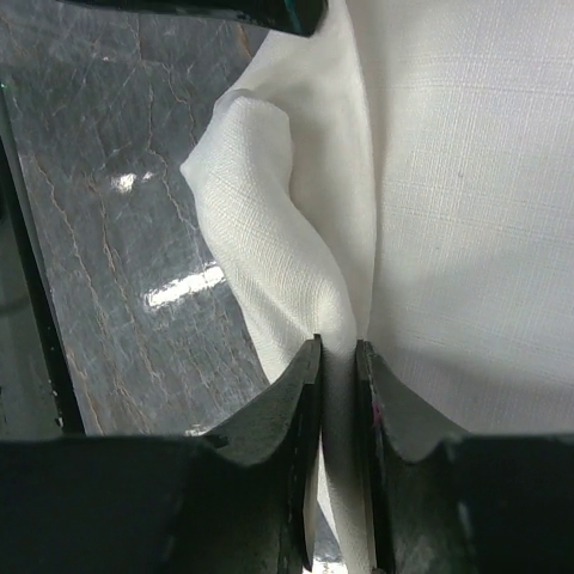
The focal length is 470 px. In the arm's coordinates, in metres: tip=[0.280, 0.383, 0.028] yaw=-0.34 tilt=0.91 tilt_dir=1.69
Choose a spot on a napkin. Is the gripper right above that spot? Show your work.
Napkin: at (539, 179)
Spot straight below the gripper: (339, 353)
Offset right in the image ≈ 0.057 m
Offset up in the image ≈ 0.052 m
Image right, in the arm's axes = (cos(yaw), sin(yaw)) = (cos(-0.34), sin(-0.34)) = (0.943, -0.333)
Image up, in the arm's axes = (-sin(yaw), cos(yaw)) = (0.333, 0.943)
Move = offset right × image right + offset up × image up = 0.057 × (0.943, -0.333) + 0.052 × (0.333, 0.943) = (0.071, 0.030) m
Target = tip + move = (0.280, 0.383) + (0.071, 0.030) = (0.351, 0.413) m
Distance to move = √(0.071² + 0.030²) = 0.077 m
Lined up (within 0.02 m)? 0.077 ≥ 0.02, so no
